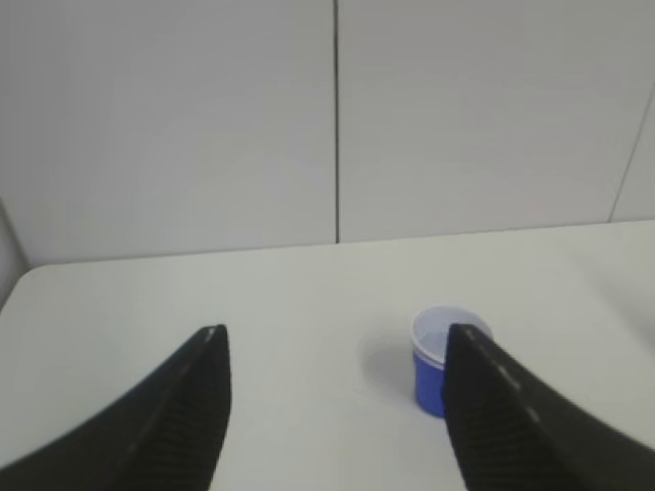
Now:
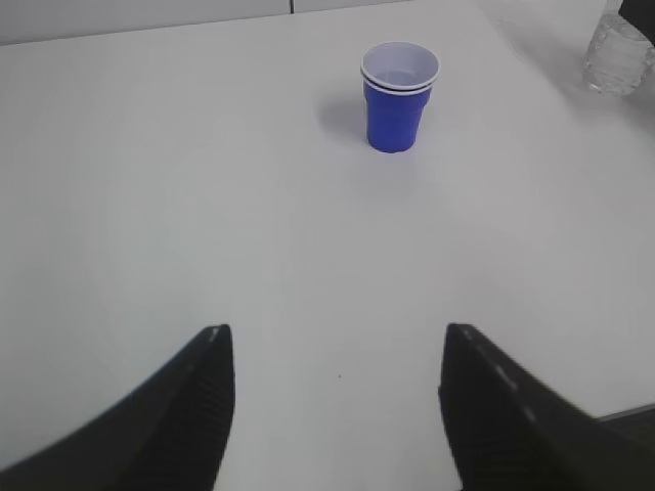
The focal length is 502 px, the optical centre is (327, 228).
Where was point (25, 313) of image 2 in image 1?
out of view
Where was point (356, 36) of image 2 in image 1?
[400, 271]
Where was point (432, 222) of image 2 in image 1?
out of view
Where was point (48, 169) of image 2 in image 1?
[67, 418]
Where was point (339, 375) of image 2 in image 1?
out of view
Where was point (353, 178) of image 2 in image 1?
[396, 456]
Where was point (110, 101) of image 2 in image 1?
[146, 336]
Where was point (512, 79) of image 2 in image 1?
[568, 334]
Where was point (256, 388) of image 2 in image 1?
out of view
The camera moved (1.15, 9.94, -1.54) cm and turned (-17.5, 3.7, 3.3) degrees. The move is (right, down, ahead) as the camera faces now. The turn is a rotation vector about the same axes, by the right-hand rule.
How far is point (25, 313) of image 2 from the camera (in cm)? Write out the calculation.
Same point in image 1: out of view, so can't triangulate
Depth by eye ~ 39.1 cm
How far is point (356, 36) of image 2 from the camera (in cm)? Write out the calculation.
Same point in image 1: (400, 271)
Lens distortion: small
Corrected for the turn = (400, 271) rotated by (17.5, -3.7, -3.3) degrees = (366, 113)
Shift in y = 113 - 36 = 77 px
Pixels from centre = 113 - 228 = -115 px
Depth = (focal length * move down - pixels from centre * move ahead) / shift = (502 * 9.94 - (-115) * (-1.54)) / 77 = (4989.88 - 177.1) / 77 = 4812.78 / 77 = 62.5 cm
